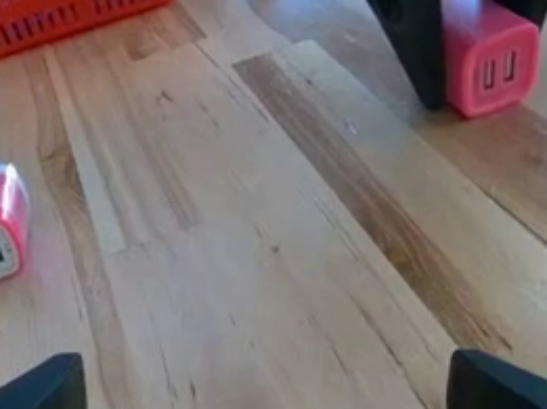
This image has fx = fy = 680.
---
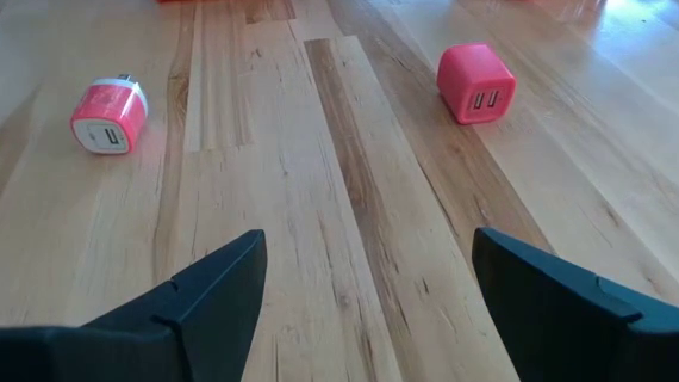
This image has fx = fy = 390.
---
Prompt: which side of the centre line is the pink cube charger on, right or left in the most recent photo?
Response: right

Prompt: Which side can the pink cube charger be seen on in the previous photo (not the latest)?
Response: right

